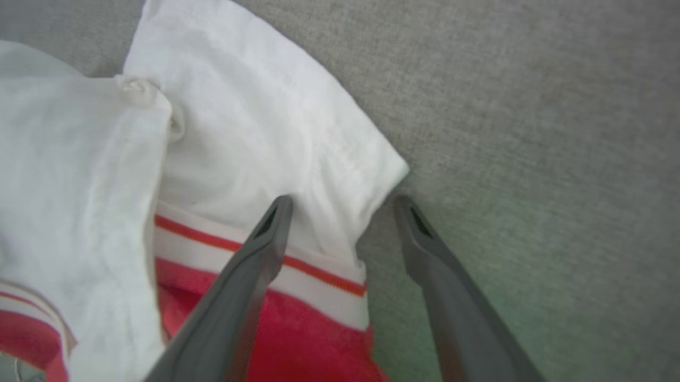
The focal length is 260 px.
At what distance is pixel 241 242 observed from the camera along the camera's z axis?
10.6cm

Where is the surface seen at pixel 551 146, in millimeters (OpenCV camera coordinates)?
(70, -14, 83)

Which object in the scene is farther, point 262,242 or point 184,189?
point 184,189

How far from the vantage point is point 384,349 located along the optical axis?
9.6cm

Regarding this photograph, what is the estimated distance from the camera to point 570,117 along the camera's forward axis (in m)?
0.08

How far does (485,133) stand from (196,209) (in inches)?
4.59

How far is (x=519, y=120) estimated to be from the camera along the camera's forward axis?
0.09 meters

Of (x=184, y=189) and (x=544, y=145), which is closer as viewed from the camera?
(x=544, y=145)

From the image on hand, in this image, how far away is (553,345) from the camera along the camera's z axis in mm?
83

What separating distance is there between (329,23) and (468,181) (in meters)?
0.08

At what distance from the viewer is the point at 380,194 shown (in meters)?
0.09

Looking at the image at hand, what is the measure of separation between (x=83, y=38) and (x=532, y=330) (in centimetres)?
23.8

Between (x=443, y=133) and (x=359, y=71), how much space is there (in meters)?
0.04

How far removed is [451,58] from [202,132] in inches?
3.97

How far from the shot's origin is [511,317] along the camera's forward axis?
86 mm

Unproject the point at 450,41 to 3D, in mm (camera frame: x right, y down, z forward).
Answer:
(39, -52, 89)

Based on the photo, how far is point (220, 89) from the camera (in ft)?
0.34

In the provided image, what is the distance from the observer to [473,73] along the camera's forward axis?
88 mm

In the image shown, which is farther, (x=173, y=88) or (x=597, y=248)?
(x=173, y=88)

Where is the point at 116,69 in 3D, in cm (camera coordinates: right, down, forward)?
(-10.7, -5.7, 12.0)

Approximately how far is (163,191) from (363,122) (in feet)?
0.30
